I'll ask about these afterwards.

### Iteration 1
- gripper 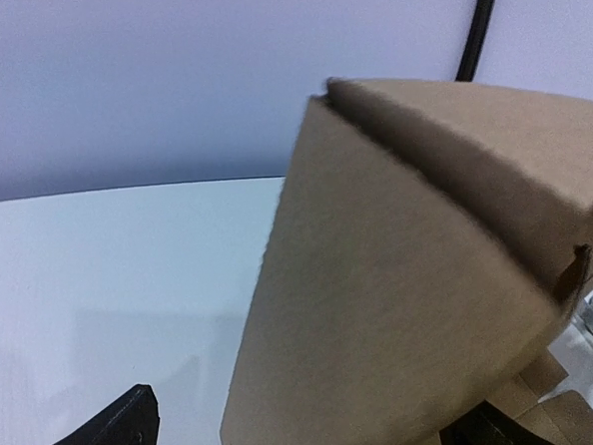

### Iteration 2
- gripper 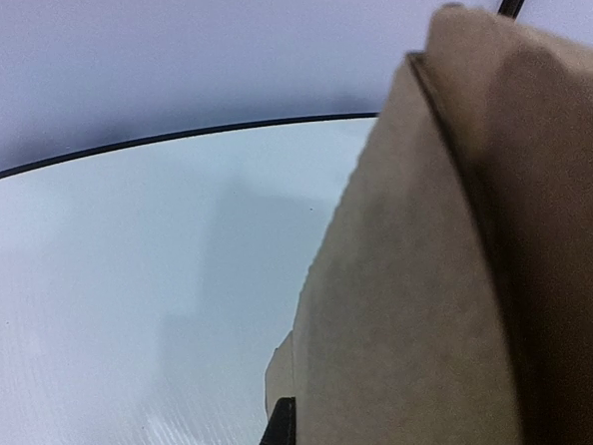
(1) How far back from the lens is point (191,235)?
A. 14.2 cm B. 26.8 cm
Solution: B
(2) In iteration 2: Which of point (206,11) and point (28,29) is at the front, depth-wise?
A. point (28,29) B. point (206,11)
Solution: A
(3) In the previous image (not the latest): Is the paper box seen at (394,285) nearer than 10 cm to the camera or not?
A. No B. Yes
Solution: B
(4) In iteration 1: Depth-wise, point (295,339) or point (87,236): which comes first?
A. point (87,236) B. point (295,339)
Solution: B
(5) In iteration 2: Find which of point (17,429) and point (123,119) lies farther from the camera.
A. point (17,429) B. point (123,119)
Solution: B
